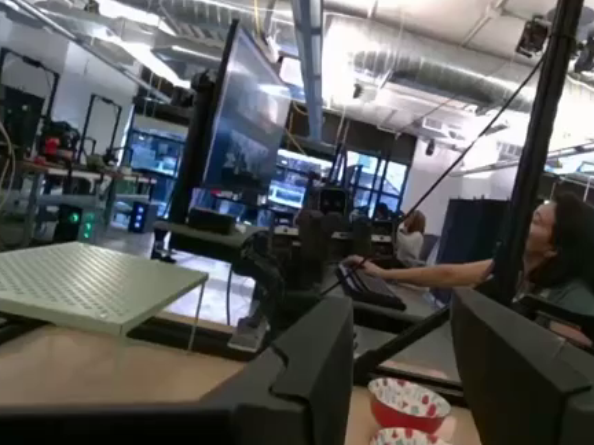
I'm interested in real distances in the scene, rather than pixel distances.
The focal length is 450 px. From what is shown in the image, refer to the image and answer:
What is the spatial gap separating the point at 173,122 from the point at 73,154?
3.811ft

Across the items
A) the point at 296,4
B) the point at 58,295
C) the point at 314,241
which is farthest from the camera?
the point at 296,4

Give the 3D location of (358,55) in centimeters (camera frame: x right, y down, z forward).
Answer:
(53.3, -143.9, 380.5)

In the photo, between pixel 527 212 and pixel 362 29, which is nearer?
pixel 527 212

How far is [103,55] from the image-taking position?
4988 mm

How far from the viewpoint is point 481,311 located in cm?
8.6

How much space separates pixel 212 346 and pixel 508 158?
15.891 ft

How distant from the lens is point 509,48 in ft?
11.995

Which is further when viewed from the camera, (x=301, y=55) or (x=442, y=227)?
(x=442, y=227)

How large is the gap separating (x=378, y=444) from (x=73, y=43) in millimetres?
5297

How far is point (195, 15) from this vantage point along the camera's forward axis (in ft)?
12.893

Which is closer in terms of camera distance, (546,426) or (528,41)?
(546,426)

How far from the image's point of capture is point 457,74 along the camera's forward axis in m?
3.777

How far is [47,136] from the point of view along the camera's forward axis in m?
4.288

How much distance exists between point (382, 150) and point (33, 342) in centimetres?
490.1

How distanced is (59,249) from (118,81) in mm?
4968

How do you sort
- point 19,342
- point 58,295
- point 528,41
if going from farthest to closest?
point 528,41, point 19,342, point 58,295

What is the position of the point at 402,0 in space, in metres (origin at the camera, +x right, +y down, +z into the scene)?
(0.842, -1.775, 3.474)

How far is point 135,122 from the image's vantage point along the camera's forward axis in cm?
515.1

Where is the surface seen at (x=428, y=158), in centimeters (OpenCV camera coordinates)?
(160.0, -77.7, 526.5)

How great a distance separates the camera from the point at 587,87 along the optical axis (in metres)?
3.537

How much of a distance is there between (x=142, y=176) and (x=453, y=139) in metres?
3.558

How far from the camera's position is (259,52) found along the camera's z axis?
1.281m
